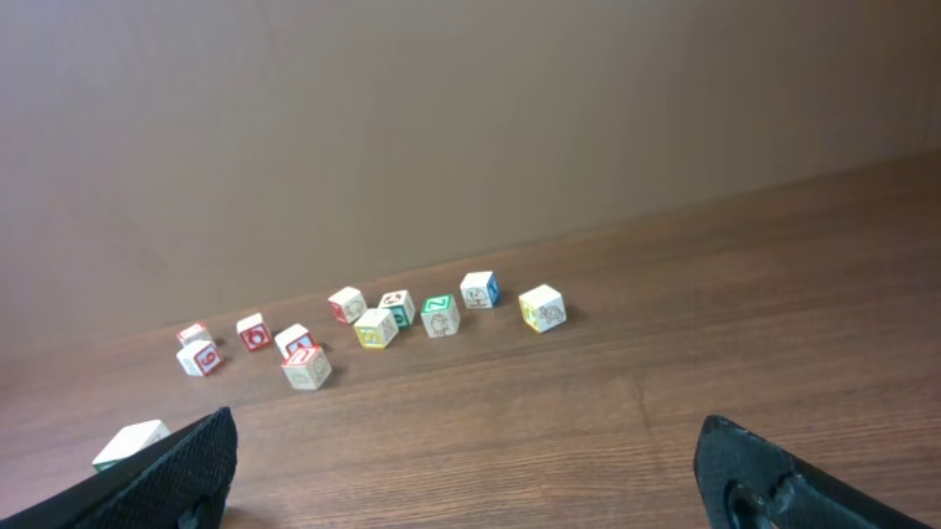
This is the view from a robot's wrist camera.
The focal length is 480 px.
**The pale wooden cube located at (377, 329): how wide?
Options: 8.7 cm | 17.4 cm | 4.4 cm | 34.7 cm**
4.4 cm

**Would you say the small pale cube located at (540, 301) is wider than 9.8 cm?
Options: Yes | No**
No

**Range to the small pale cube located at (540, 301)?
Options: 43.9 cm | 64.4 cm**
43.9 cm

